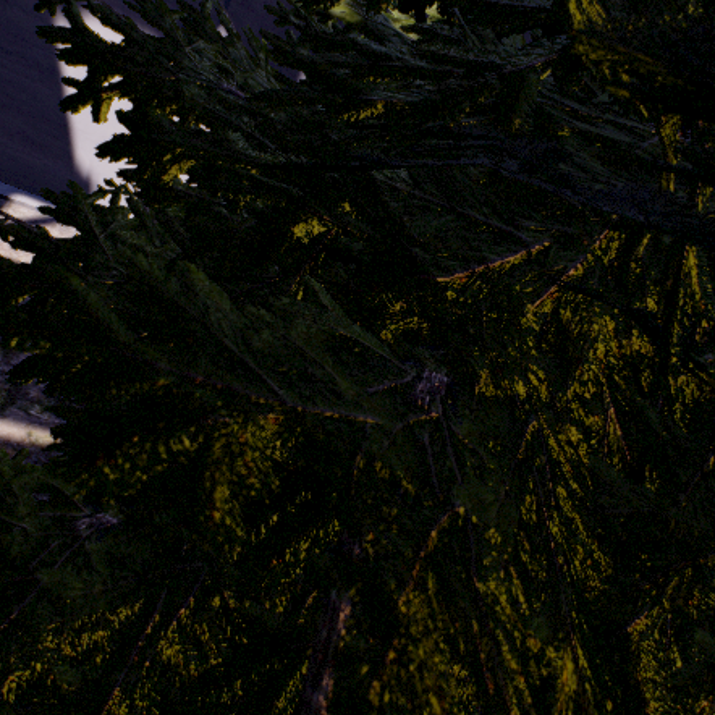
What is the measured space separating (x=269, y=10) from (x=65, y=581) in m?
2.51

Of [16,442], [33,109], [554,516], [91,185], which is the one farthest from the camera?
[91,185]

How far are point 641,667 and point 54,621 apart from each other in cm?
139

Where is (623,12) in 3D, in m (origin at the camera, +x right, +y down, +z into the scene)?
(0.55, -0.71, 0.94)

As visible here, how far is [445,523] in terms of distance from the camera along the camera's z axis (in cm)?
69

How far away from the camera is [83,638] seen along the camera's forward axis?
1506 millimetres

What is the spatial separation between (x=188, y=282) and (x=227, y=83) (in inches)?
67.2

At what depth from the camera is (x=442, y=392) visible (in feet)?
2.91

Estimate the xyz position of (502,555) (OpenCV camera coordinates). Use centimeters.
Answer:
(21, 28, 77)

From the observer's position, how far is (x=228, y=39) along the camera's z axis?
234 cm

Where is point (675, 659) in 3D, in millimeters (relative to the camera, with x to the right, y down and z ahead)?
(1011, 940, 1698)

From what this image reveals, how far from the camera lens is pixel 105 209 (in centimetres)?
281

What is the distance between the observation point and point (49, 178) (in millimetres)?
6010

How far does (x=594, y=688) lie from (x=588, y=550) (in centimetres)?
25

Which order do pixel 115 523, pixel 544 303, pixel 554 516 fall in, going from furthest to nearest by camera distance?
1. pixel 115 523
2. pixel 544 303
3. pixel 554 516

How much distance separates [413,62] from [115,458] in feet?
5.40

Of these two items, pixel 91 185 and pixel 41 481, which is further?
pixel 91 185

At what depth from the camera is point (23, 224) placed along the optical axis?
8.00ft

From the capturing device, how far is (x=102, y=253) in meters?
2.64

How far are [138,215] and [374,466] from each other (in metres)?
2.98

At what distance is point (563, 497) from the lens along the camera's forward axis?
3.44 ft

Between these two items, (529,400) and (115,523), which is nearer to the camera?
(529,400)

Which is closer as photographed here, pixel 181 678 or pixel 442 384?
pixel 442 384
